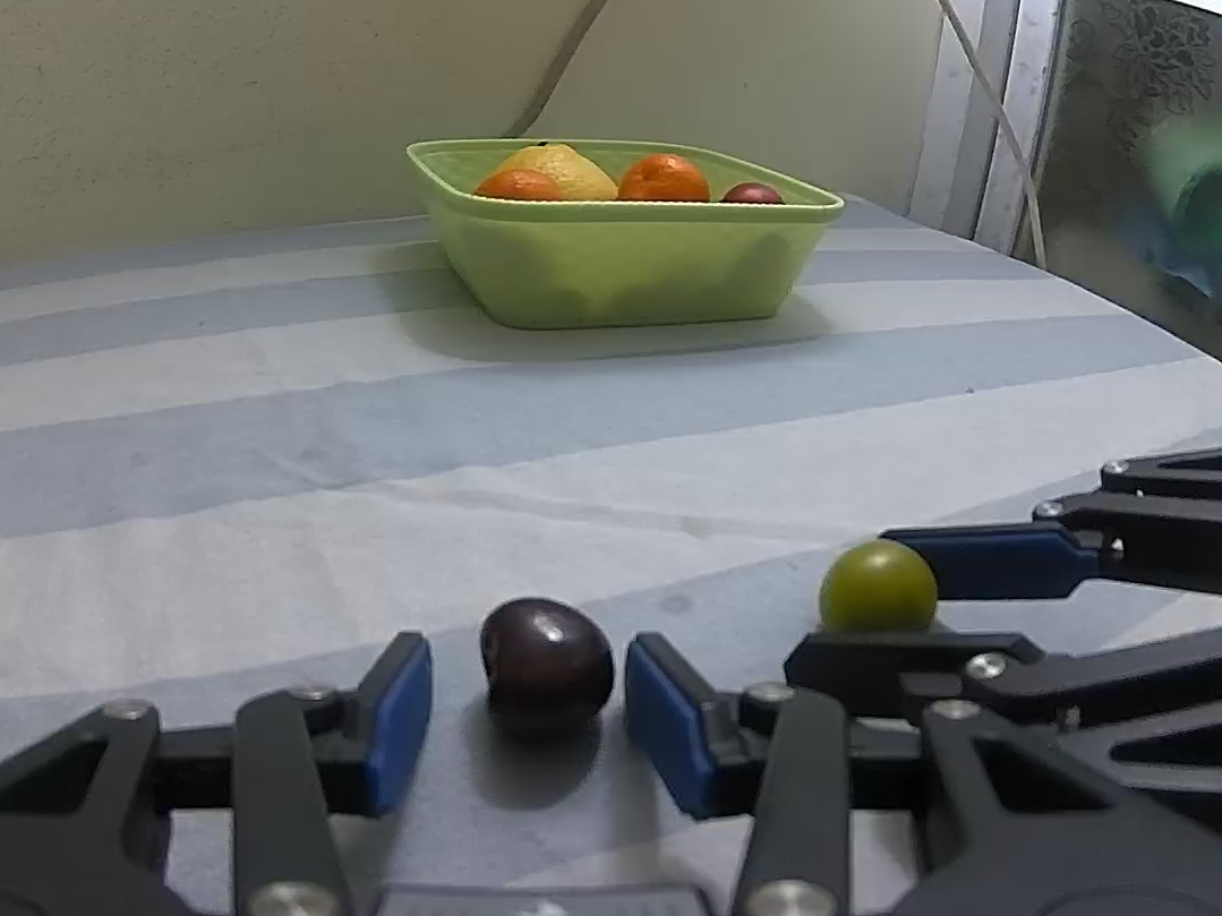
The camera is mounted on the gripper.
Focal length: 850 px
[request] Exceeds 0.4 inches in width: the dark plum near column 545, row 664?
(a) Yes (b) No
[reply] a
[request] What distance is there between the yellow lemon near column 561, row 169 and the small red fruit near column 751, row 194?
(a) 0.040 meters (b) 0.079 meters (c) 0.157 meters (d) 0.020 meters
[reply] b
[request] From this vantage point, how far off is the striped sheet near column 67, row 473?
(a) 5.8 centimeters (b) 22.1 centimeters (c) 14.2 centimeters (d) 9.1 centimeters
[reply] b
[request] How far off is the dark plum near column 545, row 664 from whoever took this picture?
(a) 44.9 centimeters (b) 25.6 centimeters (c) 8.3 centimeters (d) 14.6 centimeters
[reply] d
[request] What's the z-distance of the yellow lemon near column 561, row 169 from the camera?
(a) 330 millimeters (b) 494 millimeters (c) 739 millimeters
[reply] a
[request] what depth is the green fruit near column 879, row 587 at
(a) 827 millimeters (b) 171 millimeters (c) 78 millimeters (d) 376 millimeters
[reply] b
